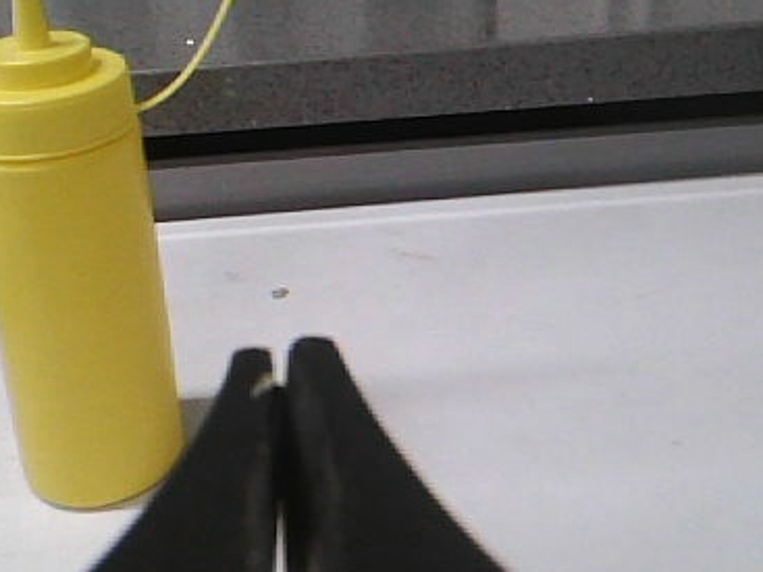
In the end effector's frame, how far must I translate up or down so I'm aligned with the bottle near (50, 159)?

5.0 centimetres down

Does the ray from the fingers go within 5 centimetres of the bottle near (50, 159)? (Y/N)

N

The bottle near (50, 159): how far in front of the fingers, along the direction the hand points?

20.6 centimetres

